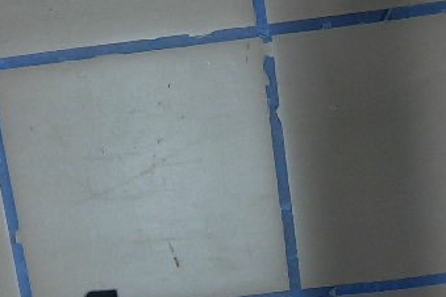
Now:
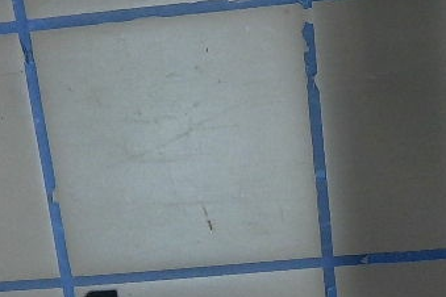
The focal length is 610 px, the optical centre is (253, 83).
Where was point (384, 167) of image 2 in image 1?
[349, 198]
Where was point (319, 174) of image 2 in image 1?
[284, 206]
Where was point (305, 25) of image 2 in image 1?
[266, 59]
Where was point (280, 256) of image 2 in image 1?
[249, 291]
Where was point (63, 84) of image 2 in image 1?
[25, 124]
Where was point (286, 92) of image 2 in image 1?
[249, 126]
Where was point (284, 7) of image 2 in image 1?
[245, 41]
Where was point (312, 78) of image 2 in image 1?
[274, 111]
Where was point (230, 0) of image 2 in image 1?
[191, 36]
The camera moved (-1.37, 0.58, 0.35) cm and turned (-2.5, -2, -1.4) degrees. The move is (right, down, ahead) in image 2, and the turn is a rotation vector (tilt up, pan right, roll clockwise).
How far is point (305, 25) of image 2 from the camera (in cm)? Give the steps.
Match in image 1: (266, 59)
Lens distortion: small
Corrected for the turn = (266, 59) rotated by (2.5, 2, 1.4) degrees = (288, 33)
Parallax in x = 288 - 305 = -17 px
Pixels from centre = 288 - 253 = 35 px
Depth = (focal length · move right - pixels from centre · move ahead) / parallax = (610 · (-1.37) - 35 · 0.35) / (-17) = (-835.7 - 12.25) / (-17) = -847.95 / (-17) = 49.9 cm
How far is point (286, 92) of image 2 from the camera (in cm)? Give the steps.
Match in image 1: (249, 126)
Lens distortion: small
Corrected for the turn = (249, 126) rotated by (2.5, 2, 1.4) degrees = (270, 99)
Parallax in x = 270 - 286 = -16 px
Pixels from centre = 270 - 253 = 17 px
Depth = (focal length · move right - pixels from centre · move ahead) / parallax = (610 · (-1.37) - 17 · 0.35) / (-16) = (-835.7 - 5.95) / (-16) = -841.65 / (-16) = 52.6 cm
